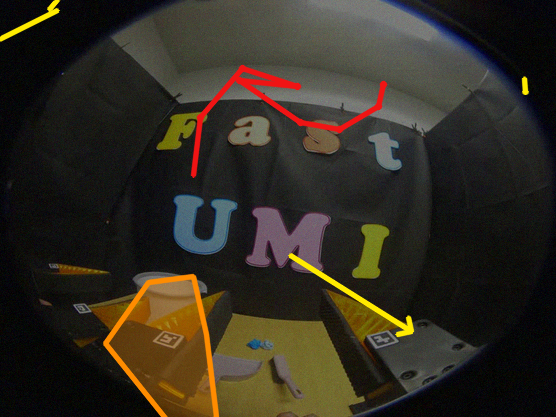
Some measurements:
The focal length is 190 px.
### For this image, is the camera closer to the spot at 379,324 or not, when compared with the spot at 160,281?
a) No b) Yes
b

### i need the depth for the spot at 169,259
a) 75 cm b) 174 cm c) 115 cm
a

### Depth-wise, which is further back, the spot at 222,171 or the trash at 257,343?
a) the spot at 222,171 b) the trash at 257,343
a

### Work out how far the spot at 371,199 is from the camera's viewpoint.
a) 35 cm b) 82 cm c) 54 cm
b

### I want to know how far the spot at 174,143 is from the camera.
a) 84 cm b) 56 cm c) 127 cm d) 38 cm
a

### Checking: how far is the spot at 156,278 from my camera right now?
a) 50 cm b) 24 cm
a

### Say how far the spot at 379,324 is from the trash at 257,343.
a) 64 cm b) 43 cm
a

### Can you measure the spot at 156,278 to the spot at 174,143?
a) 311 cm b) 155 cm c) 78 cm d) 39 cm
c

